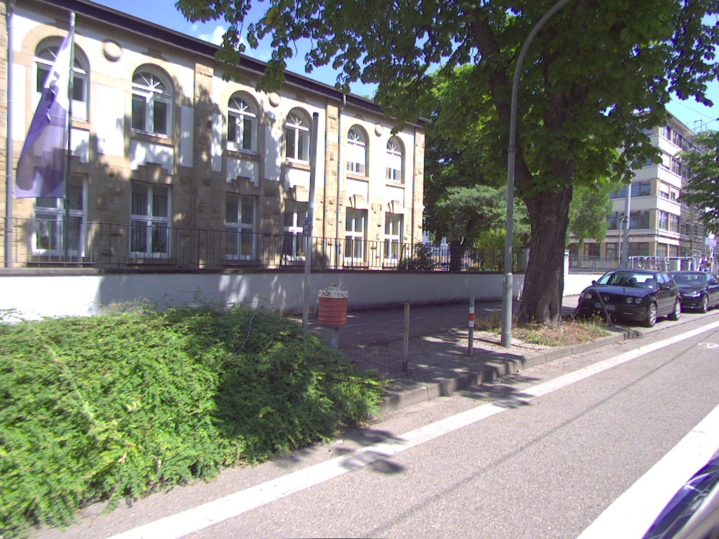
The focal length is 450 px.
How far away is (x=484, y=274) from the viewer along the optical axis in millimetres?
15038

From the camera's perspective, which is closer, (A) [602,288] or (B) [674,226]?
(A) [602,288]

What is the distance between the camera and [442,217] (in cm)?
3153

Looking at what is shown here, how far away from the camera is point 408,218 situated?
851 inches

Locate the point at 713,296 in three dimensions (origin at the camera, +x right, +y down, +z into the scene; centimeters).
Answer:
(1238, 91, 1623)

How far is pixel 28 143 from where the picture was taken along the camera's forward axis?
23.9 ft

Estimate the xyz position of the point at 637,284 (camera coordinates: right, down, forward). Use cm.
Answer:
(748, 40, 1238)

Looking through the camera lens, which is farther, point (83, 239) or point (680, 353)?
point (83, 239)

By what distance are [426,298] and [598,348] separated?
5232mm

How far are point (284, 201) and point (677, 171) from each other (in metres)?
66.5

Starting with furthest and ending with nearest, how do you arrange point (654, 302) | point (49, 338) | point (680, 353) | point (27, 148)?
1. point (654, 302)
2. point (680, 353)
3. point (27, 148)
4. point (49, 338)

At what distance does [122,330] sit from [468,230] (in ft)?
90.0

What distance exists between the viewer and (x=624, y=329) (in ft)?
32.8

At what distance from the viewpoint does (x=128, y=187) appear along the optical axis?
13.0 metres

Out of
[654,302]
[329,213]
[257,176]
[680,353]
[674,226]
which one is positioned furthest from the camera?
[674,226]

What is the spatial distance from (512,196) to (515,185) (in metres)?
0.19

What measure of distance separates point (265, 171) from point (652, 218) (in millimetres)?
60143

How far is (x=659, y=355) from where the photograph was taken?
7.93 m

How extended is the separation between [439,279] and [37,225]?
11.6 metres

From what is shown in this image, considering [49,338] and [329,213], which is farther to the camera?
[329,213]

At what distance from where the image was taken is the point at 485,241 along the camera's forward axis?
55.4 ft

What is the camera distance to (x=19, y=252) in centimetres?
1123

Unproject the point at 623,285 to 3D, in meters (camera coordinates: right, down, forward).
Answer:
(7.04, 0.42, 12.27)
